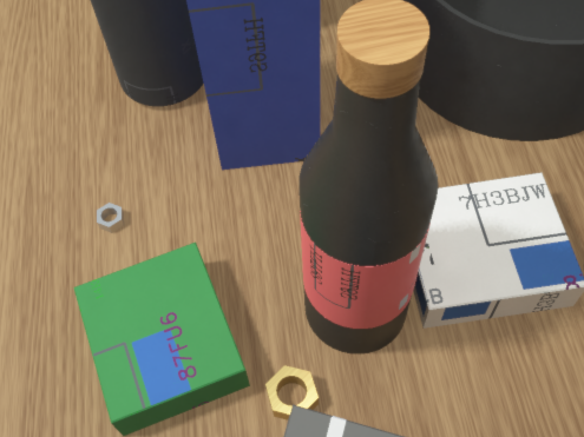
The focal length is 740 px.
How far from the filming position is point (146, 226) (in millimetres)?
477

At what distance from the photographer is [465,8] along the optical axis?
556mm

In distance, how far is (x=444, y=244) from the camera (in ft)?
1.417

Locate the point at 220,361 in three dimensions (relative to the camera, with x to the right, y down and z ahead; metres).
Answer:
(-0.039, 0.077, 0.400)

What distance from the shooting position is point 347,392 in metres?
0.420

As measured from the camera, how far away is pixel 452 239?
433mm

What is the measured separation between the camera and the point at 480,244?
43.1 cm

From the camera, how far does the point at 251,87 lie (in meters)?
0.426

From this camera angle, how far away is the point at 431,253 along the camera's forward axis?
42.9cm

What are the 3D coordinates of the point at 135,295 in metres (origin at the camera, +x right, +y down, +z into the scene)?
(-0.090, 0.044, 0.421)

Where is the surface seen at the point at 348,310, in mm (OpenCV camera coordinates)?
(28, 46, 377)

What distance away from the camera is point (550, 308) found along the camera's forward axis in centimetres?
43.8
